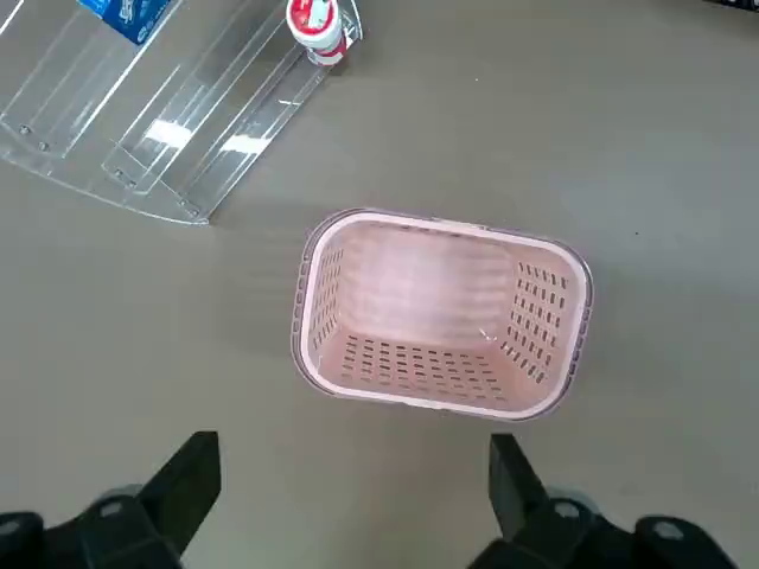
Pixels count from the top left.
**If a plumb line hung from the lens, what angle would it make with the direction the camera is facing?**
10 deg

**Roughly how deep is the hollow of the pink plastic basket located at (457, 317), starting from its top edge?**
171 mm

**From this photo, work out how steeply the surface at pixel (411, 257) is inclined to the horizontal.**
2 deg

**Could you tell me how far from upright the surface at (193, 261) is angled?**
90 deg

